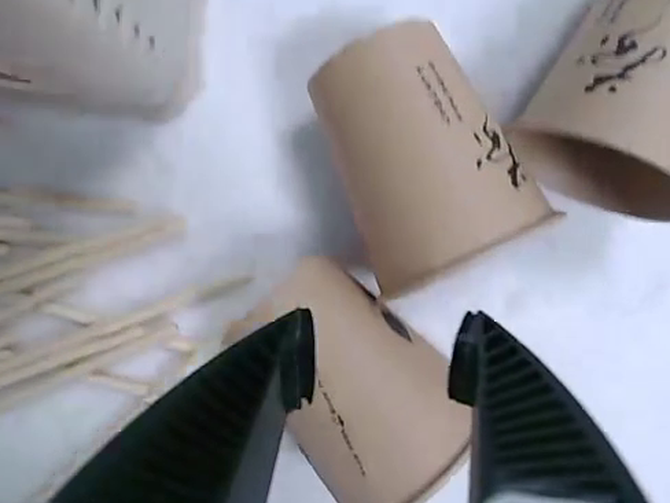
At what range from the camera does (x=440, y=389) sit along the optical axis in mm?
218

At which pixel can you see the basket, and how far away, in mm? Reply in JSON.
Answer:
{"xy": [52, 7], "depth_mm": 153}

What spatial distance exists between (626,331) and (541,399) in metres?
0.189

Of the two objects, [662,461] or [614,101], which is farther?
[662,461]

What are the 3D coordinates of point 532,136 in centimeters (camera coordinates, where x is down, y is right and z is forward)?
(-4.8, 8.3, 25.8)

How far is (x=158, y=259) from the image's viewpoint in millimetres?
276

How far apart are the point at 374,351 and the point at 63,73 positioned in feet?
0.433

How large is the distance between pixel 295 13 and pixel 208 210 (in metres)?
0.092

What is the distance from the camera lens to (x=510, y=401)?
0.339ft

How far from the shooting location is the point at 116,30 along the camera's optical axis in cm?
19.1

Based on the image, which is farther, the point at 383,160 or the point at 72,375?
the point at 72,375

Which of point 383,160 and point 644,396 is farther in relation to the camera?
point 644,396

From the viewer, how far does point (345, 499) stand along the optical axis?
0.217 metres

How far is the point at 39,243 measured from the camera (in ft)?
0.917

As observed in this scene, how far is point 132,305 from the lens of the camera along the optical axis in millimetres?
279

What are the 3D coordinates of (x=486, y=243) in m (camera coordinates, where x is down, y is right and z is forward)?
(-0.002, 0.050, 0.201)

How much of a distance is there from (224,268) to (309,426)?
8.6 centimetres

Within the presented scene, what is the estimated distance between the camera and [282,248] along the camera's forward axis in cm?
27.2
